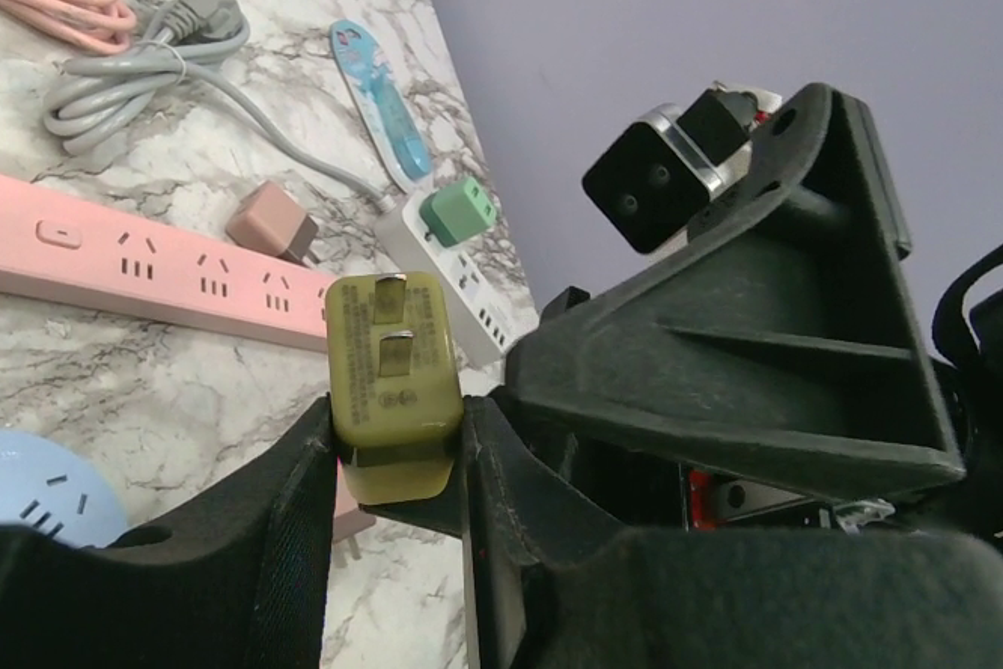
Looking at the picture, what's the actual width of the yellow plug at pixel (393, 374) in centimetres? 2.5
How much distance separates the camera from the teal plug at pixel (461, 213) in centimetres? 50.5
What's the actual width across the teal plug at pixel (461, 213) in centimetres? 5.2
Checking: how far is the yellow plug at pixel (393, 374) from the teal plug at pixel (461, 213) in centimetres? 38.7
